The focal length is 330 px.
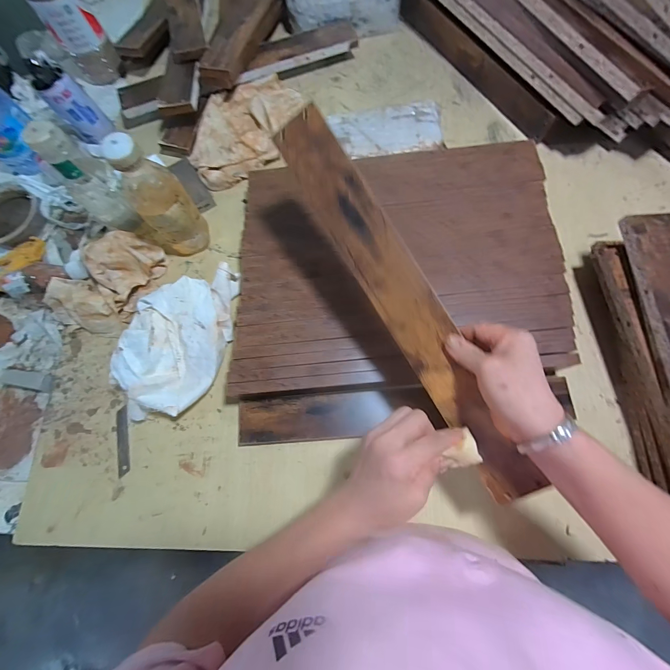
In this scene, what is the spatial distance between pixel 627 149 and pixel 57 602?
228.9 centimetres

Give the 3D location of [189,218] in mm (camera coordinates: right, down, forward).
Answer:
(-222, -178, 505)

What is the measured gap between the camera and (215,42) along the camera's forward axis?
1.975 ft

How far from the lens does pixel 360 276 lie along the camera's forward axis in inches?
14.15

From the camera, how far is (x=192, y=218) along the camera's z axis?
0.51m

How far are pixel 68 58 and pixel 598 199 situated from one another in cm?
107.0

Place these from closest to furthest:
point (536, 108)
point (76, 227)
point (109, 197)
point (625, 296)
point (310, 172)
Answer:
1. point (310, 172)
2. point (625, 296)
3. point (109, 197)
4. point (536, 108)
5. point (76, 227)

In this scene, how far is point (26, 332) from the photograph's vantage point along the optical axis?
0.57 meters

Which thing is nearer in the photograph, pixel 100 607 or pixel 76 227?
pixel 76 227

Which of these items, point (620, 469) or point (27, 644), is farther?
point (27, 644)

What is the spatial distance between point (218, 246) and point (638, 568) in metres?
0.64

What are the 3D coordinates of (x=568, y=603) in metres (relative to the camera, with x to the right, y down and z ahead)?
(0.166, 0.191, 0.236)

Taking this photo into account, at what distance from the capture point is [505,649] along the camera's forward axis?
0.20m

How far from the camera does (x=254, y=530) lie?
454mm

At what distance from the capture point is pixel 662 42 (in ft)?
1.49

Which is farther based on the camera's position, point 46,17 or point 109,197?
point 46,17

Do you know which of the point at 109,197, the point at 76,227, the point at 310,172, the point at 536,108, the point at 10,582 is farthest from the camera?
the point at 10,582

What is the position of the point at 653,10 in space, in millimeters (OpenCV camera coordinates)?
(435, -443, 452)

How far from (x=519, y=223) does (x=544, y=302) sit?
127 millimetres

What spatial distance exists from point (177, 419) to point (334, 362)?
0.857 feet

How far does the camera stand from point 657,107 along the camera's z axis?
49.7 centimetres

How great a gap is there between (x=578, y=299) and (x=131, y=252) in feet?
2.29

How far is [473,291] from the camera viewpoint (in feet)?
1.52
